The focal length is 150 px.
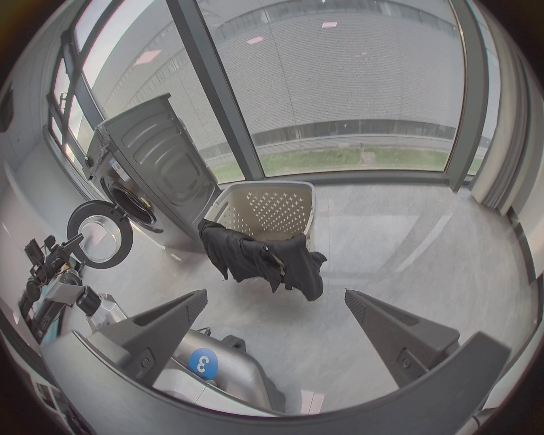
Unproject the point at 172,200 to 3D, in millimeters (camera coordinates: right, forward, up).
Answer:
(-461, 597, 77)

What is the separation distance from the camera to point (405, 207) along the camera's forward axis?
68.1 centimetres

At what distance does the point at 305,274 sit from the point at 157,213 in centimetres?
66.3

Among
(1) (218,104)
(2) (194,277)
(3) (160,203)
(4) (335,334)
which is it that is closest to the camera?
(4) (335,334)

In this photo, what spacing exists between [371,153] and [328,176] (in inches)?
12.93

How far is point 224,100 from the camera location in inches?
25.03

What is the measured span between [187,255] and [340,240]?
3.150 feet

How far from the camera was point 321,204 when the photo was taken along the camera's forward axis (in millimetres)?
879

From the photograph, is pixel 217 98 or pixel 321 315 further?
pixel 217 98

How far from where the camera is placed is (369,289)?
505 mm

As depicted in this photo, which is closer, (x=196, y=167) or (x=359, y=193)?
(x=196, y=167)

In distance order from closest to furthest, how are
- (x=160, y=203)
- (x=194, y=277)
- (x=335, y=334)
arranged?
(x=335, y=334) → (x=160, y=203) → (x=194, y=277)

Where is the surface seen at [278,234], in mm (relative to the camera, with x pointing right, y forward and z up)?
(34, 801, -91)

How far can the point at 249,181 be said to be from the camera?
23.52 inches

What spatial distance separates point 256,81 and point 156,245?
4.754 ft

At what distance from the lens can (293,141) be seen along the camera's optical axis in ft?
2.866

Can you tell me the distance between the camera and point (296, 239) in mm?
346

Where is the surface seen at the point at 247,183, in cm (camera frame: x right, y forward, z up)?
(-10.6, 59.7, 14.0)

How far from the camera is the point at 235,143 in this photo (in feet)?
2.624

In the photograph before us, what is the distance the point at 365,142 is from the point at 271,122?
1.957 ft

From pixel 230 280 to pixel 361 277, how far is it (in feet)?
2.064

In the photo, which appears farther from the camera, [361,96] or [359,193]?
[359,193]

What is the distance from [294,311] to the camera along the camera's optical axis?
54.7cm
